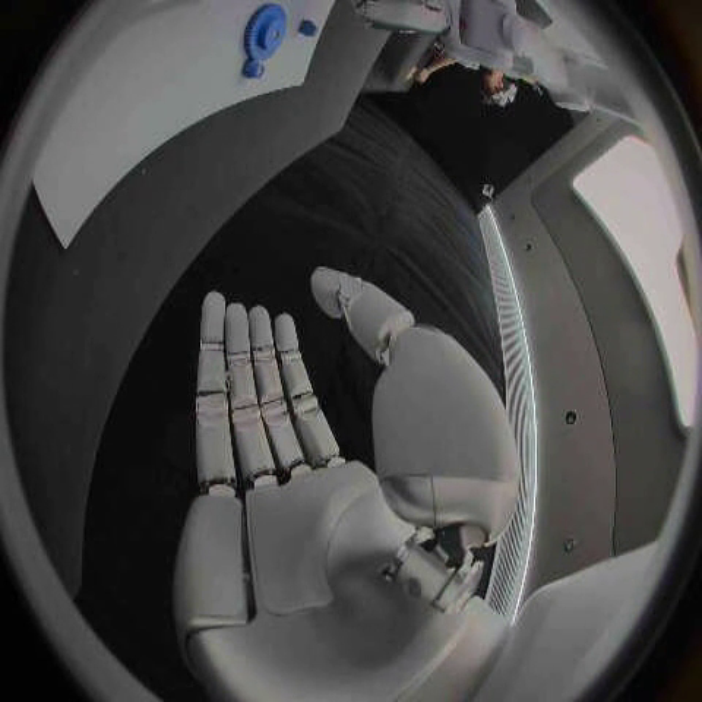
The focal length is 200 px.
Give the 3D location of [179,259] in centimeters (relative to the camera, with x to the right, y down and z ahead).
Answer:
(-25.6, -11.1, 22.5)

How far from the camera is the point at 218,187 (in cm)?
22.9

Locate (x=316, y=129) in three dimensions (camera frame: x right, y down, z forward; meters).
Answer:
(-0.083, -0.503, 0.422)

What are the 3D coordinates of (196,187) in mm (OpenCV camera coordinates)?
(-199, -173, 183)

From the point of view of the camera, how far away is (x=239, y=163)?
0.783 feet

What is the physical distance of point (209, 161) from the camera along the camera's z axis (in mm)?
177

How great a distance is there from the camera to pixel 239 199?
0.307 meters

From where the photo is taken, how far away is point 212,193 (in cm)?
22.4

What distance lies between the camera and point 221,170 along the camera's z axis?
0.210 meters

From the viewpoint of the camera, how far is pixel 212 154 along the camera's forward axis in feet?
0.568

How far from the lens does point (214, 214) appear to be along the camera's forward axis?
0.256m

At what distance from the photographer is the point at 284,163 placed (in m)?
0.389
